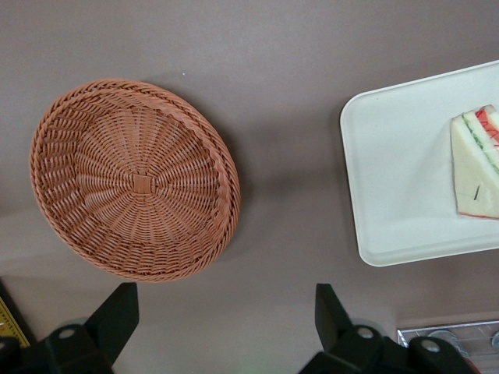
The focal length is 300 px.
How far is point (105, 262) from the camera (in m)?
0.462
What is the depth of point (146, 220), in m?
0.470
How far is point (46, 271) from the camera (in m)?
0.542
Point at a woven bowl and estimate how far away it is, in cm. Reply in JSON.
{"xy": [136, 183], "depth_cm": 44.8}
